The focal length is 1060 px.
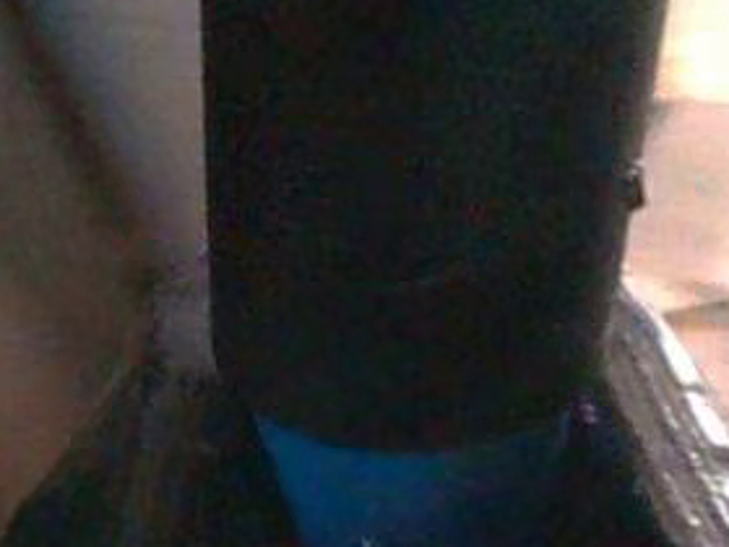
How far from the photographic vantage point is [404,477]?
0.208 feet

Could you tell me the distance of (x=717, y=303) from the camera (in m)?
1.06

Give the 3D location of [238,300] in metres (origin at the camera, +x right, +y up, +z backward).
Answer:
(-0.008, -0.002, -0.064)

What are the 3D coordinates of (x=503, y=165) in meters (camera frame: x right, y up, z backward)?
(0.007, 0.006, -0.056)

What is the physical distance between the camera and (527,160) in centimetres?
5.6

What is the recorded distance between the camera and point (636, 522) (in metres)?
0.07

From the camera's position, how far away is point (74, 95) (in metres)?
0.79

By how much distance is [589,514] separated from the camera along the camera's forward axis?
2.73 inches

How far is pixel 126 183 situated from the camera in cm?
84.2

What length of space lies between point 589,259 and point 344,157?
0.052 ft

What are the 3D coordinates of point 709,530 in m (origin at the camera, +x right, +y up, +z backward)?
(0.020, -0.015, -0.063)

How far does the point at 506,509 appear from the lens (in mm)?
67

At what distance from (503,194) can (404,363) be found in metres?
0.01

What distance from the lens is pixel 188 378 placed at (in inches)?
2.70

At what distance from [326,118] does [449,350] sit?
0.01 m

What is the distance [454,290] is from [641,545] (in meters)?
0.02
